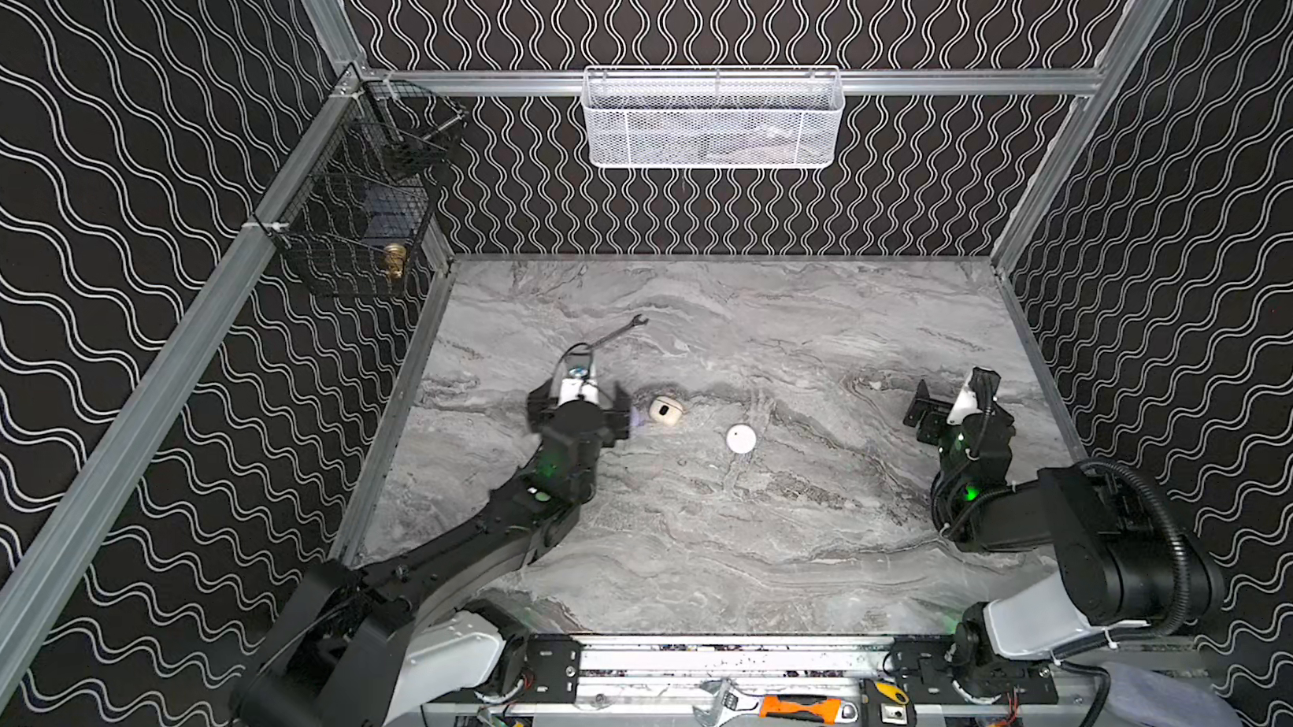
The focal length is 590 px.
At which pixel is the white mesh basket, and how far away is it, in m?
(669, 115), 0.611 m
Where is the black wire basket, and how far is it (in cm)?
(358, 220), 95.7 cm
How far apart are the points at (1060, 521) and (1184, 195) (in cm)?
55.8
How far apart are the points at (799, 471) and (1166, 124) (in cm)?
73.0
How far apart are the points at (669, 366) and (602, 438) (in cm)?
40.6
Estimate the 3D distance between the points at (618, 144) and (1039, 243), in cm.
83.1
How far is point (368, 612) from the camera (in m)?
0.457
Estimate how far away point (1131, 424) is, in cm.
88.5
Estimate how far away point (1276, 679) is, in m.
0.659
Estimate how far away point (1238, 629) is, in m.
0.708
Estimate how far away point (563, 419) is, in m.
0.657
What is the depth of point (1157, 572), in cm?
45.4
